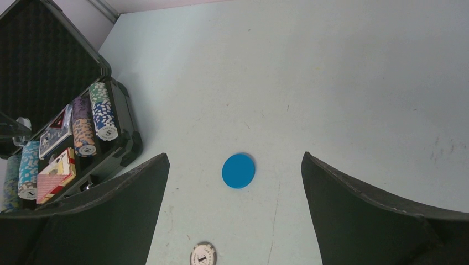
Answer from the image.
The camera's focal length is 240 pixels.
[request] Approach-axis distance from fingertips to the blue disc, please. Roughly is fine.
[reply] 9 cm or so.
